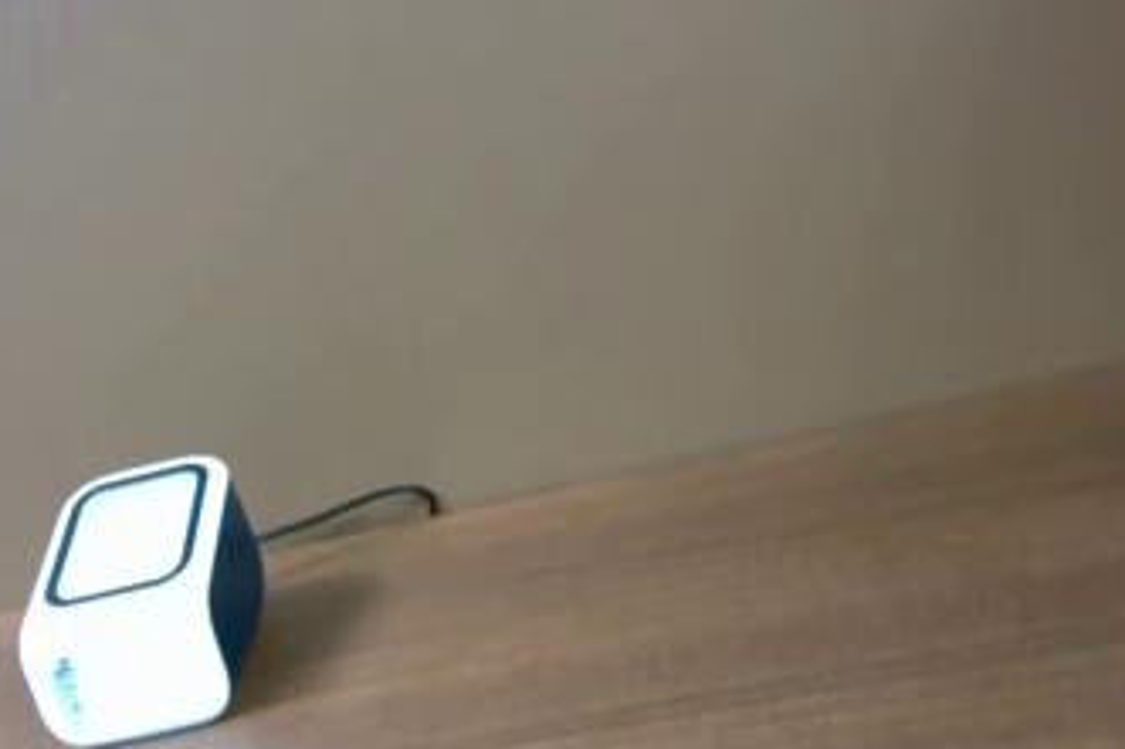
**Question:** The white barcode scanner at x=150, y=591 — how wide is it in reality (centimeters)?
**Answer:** 11.2 centimeters.

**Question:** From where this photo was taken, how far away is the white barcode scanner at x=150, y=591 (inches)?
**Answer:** 19.1 inches.

